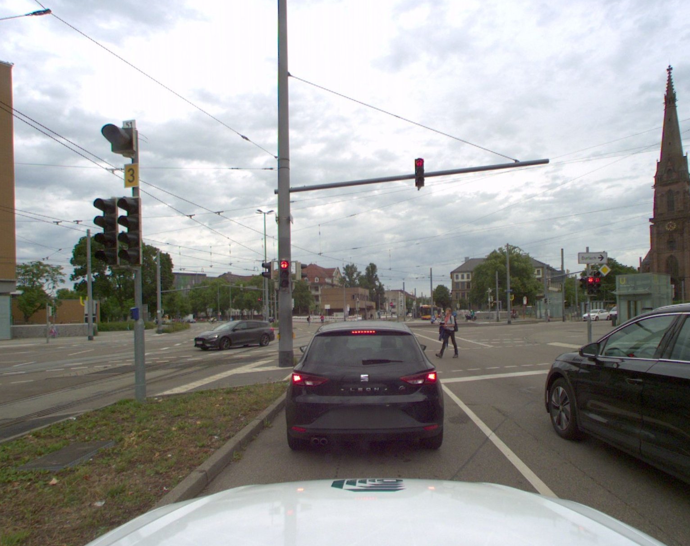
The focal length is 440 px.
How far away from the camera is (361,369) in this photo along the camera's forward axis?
434 centimetres

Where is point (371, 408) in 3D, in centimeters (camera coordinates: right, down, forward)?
(27, 132, 420)

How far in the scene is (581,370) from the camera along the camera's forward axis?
464 centimetres

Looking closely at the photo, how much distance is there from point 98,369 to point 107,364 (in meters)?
2.66

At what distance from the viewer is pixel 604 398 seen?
13.7 ft

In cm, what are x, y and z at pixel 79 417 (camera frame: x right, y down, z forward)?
(-401, 217, 663)

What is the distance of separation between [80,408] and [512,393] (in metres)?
7.92

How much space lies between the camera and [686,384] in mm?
3121

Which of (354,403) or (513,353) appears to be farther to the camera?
(513,353)

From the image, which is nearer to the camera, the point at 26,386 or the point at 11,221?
the point at 26,386

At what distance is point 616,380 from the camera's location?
3942mm

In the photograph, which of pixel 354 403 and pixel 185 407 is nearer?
pixel 354 403

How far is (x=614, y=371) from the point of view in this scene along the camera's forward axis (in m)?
4.03

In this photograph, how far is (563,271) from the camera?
51018mm

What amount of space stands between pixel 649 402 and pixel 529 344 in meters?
19.0

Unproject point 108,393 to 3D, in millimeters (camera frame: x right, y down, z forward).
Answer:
(-5149, 2601, 9549)

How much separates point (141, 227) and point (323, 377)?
449 centimetres

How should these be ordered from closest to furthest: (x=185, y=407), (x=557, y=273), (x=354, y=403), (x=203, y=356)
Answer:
(x=354, y=403), (x=185, y=407), (x=203, y=356), (x=557, y=273)

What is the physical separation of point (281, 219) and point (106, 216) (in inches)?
249

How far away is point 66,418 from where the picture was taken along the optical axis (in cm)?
651

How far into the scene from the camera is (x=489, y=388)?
870 cm

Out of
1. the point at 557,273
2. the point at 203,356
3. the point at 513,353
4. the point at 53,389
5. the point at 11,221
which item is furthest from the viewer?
the point at 11,221

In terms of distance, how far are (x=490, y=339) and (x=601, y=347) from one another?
21695 millimetres
